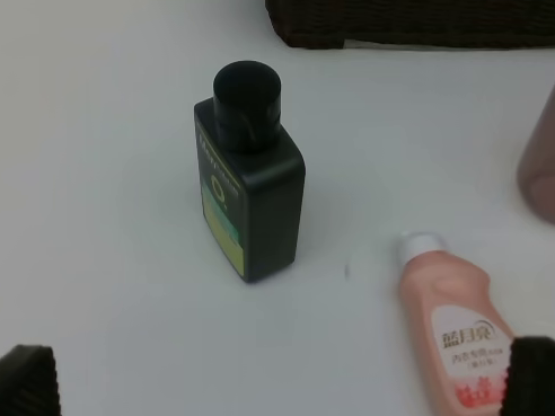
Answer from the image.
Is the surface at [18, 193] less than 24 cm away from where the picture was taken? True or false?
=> false
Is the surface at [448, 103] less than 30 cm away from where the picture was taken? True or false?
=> false
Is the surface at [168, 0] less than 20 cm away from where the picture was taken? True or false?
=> false
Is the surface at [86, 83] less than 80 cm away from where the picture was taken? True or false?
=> true
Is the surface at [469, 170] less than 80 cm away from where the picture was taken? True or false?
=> true
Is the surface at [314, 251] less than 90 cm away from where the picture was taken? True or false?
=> true
